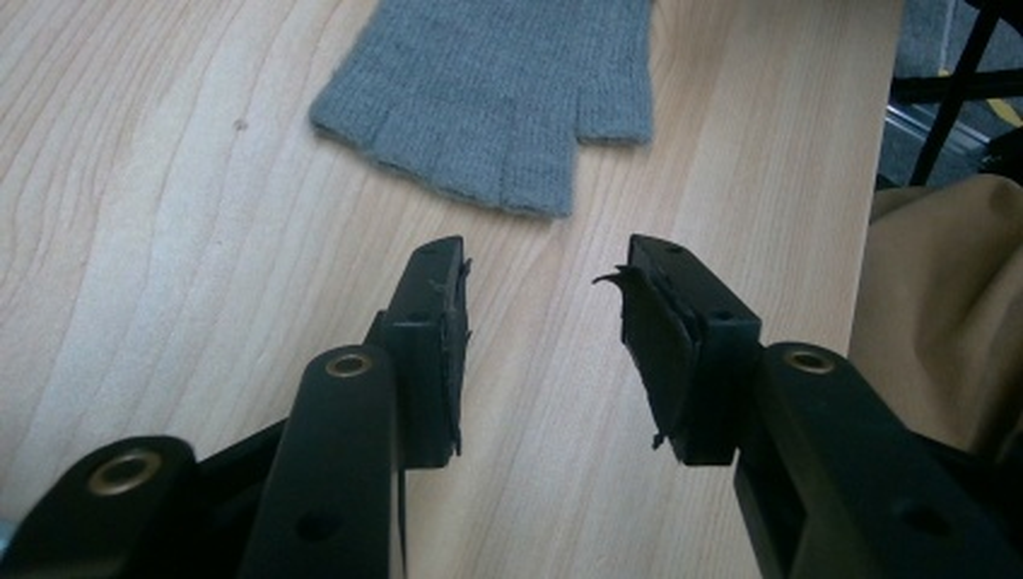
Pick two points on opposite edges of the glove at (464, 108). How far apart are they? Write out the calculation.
Real span ≈ 12.1 cm
Edges: (312, 108), (650, 108)
Apparent span = 650 - 312 = 338 px
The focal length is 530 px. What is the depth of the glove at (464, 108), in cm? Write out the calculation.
Distance from the camera = focal length * real span / apparent span = 530 * 12.1 / 338 = 19.0 cm
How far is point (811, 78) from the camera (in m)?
0.23
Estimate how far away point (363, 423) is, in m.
0.07
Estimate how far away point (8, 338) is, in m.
0.14
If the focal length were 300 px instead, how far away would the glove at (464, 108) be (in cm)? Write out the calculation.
Distance from the camera = focal length * real span / apparent span = 300 * 12.1 / 338 = 10.7 cm
